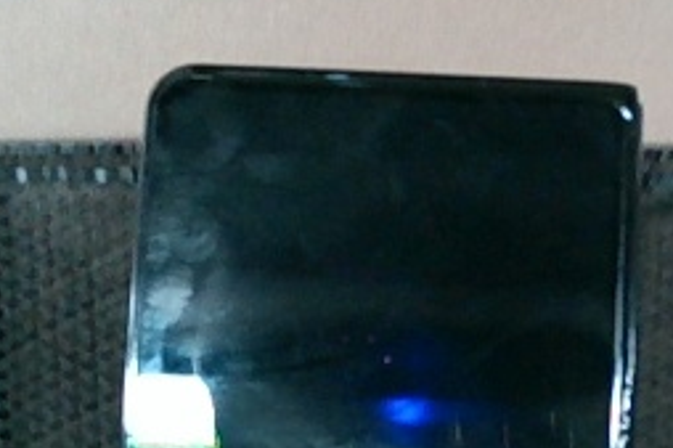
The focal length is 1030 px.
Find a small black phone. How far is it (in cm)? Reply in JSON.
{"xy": [377, 383], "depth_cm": 14.3}
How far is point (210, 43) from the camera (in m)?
0.222
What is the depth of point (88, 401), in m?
0.233
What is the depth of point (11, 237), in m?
0.226
